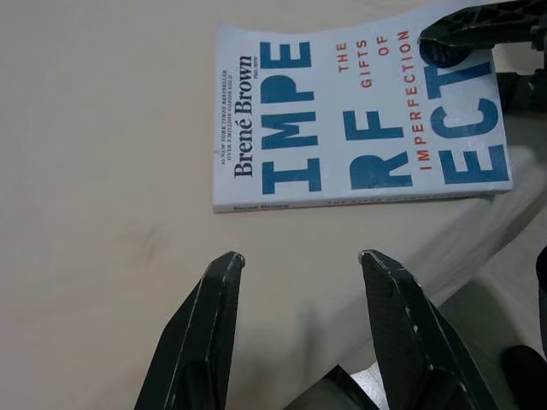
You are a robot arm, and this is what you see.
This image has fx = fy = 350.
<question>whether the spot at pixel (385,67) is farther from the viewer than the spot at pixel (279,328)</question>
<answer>yes</answer>
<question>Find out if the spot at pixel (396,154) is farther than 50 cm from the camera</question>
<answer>no</answer>
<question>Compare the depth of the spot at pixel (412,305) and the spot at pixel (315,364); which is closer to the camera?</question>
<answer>the spot at pixel (412,305)</answer>
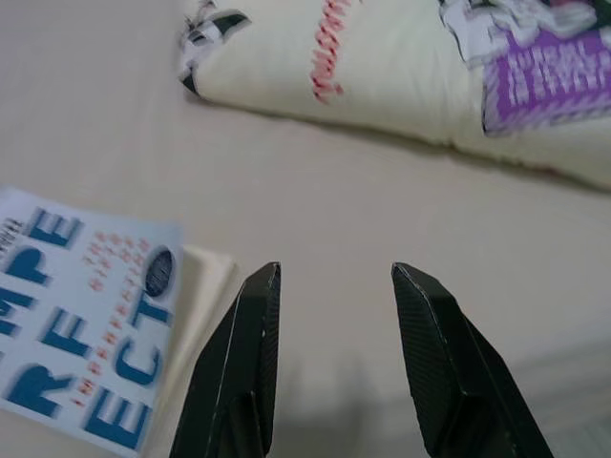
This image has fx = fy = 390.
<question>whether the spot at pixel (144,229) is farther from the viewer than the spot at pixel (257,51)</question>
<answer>no</answer>
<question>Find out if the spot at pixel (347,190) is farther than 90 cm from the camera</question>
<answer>no</answer>
